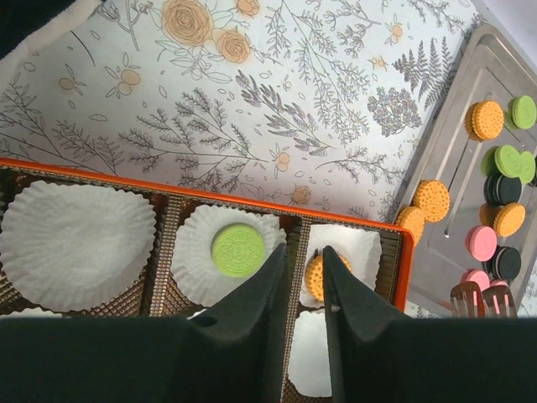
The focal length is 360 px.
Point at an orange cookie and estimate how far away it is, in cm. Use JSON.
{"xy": [511, 216], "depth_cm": 46.1}
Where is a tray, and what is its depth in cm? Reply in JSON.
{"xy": [494, 75], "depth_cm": 46.3}
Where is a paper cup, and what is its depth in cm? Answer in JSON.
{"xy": [76, 238], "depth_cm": 25.8}
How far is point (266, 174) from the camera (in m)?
0.328
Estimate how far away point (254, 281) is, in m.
0.103
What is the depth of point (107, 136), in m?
0.269
